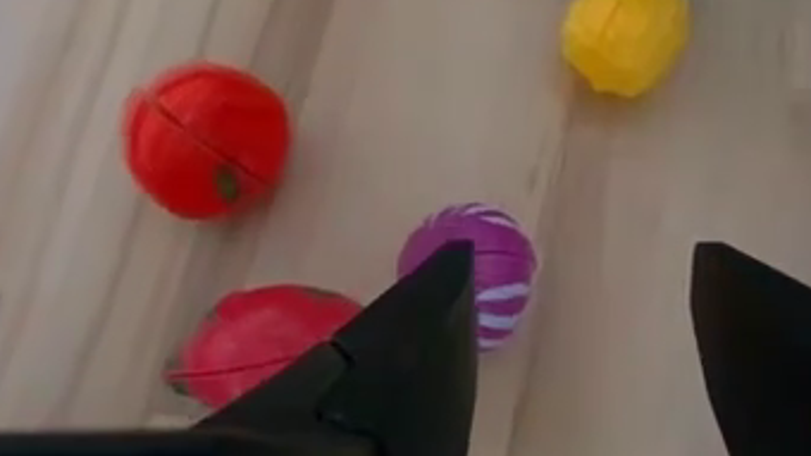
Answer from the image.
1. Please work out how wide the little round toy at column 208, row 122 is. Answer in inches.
2.2
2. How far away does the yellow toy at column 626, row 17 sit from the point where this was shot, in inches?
11.7
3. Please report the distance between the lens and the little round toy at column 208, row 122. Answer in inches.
10.7
